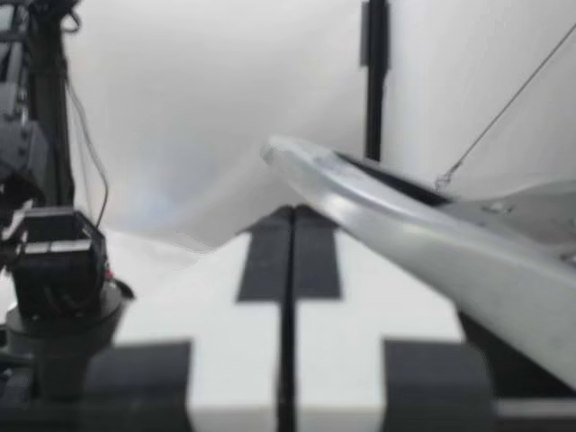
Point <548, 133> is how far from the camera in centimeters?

52.2

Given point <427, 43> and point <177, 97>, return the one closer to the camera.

point <427, 43>

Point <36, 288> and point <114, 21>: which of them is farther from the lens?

point <114, 21>

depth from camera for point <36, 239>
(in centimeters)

54.0

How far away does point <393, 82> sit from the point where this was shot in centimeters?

79.2

